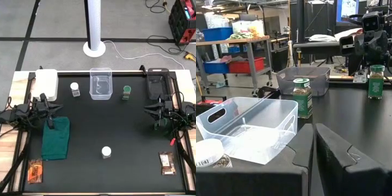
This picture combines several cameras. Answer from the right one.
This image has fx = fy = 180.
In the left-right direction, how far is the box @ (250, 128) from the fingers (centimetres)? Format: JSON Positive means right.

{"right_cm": -13.9}

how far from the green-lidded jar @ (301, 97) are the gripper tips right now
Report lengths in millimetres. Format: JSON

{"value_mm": 369}

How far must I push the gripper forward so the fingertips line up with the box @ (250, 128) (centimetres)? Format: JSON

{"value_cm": 32.1}

